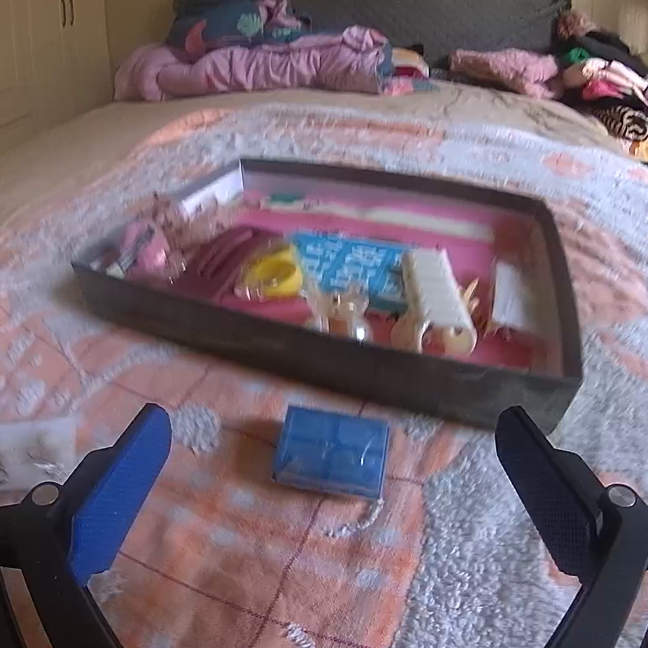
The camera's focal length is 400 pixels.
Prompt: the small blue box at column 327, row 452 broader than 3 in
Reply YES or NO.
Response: NO

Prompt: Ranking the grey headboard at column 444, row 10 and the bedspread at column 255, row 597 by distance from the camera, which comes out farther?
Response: grey headboard

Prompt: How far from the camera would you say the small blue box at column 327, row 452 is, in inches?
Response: 6

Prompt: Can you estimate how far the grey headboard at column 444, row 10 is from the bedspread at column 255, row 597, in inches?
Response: 84

